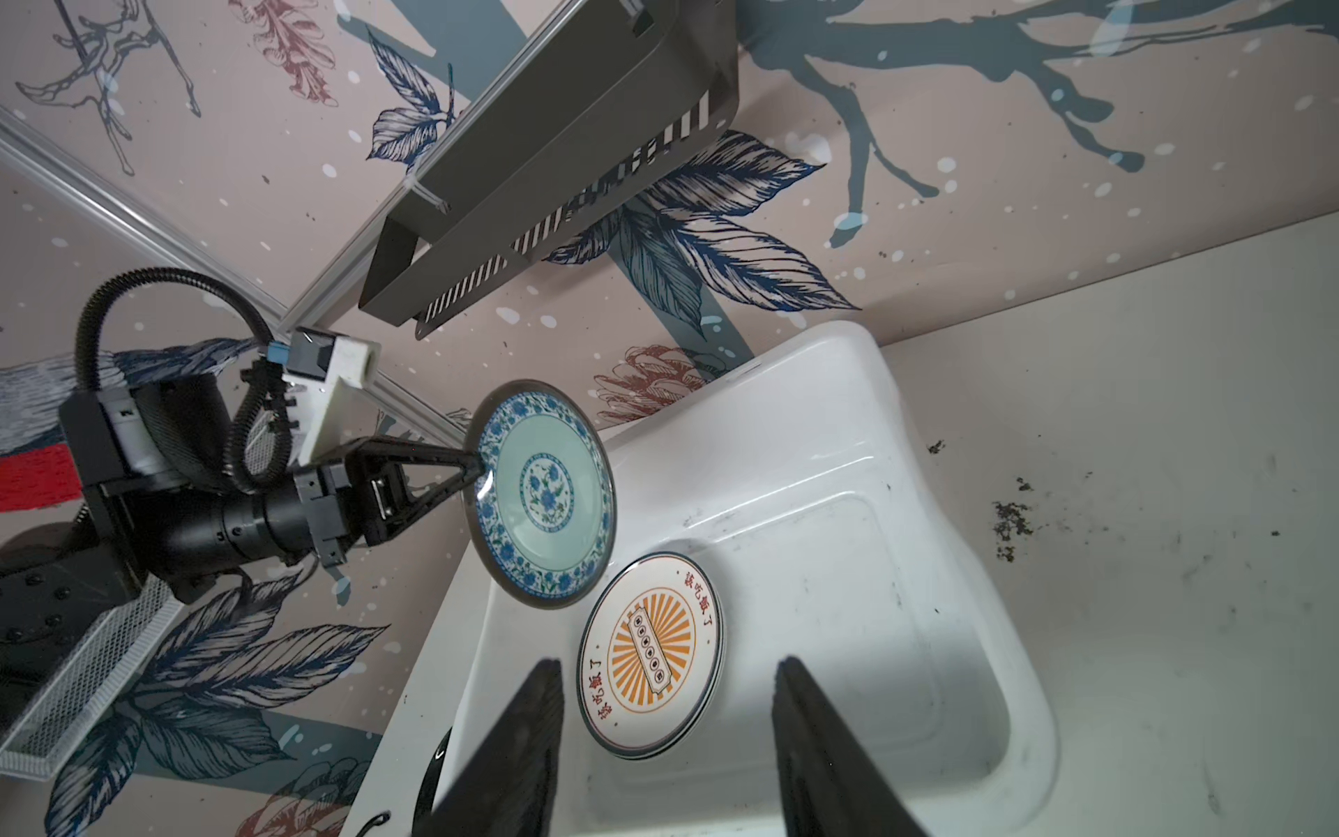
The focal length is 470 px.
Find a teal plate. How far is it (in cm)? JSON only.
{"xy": [541, 515], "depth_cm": 35.0}
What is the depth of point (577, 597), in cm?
32.3
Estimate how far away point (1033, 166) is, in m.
0.39
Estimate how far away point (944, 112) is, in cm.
38.1
